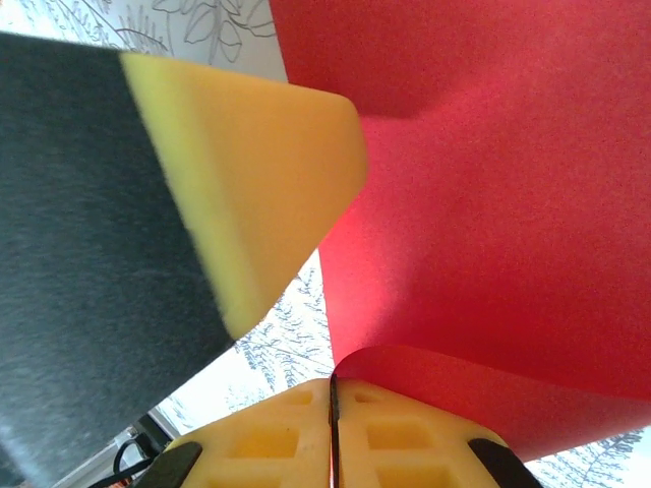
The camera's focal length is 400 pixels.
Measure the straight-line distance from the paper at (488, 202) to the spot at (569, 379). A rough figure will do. 37 mm.
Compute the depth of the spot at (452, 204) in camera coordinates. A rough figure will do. 79 mm.
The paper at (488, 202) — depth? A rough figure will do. 74 mm.
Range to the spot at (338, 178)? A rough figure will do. 65 mm.
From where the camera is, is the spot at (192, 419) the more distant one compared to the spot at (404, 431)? Yes.
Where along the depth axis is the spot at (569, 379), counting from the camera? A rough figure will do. 74 mm.
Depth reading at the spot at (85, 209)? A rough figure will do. 41 mm.
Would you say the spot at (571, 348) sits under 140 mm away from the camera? Yes.
